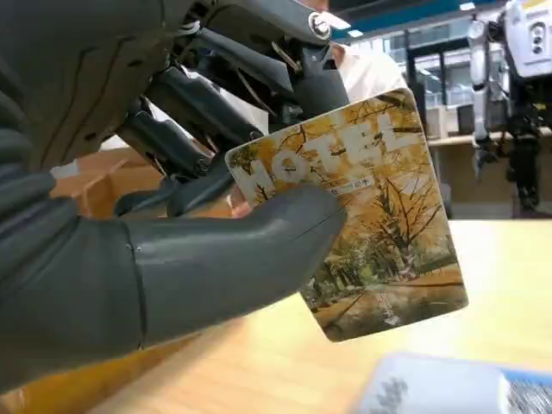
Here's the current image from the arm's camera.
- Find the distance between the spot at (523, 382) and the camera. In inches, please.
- 5.0 inches
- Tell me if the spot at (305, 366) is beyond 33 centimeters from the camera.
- no
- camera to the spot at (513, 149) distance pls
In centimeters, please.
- 149.3 centimeters
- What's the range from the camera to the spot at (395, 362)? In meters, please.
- 0.155 meters
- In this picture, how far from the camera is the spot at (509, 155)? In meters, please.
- 1.513 meters
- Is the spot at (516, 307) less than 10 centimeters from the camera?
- no
